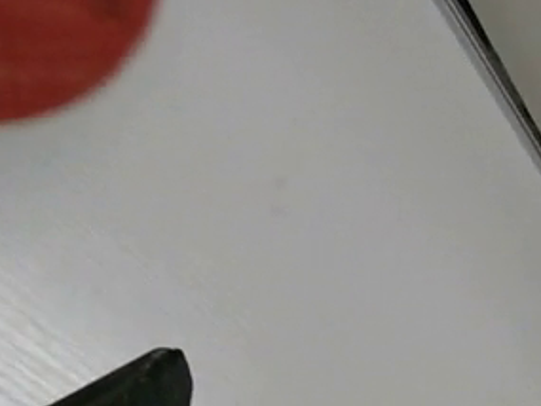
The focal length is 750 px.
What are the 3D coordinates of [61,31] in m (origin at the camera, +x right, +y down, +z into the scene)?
(-0.078, -0.064, 0.307)

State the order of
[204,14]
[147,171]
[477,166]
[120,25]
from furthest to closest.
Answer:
[477,166]
[204,14]
[147,171]
[120,25]

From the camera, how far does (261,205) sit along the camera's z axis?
38.6 centimetres

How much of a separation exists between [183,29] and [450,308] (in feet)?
0.803

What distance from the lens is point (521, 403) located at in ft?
1.714

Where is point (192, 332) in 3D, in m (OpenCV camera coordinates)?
(-0.034, 0.059, 0.342)

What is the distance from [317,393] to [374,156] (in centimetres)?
15.1

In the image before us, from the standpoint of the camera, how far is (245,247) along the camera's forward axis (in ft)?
1.225

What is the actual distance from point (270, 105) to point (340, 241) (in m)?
0.084

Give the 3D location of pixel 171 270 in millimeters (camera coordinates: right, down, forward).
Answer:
(-43, 31, 342)

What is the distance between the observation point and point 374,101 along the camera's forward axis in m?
0.465

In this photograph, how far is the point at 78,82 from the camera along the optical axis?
11.95 inches

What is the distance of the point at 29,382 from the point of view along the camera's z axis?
290mm

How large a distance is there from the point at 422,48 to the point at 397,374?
0.225m

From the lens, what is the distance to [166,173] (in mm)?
350

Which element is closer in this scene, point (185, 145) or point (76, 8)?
point (76, 8)

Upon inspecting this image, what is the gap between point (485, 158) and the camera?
54.7 cm

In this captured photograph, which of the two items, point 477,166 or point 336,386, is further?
point 477,166

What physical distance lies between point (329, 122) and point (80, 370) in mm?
202

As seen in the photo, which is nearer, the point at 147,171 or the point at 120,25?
the point at 120,25

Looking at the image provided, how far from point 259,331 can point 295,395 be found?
0.040 meters

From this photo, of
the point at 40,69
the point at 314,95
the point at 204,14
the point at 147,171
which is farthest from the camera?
the point at 314,95

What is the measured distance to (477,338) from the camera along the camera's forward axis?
1.630 feet
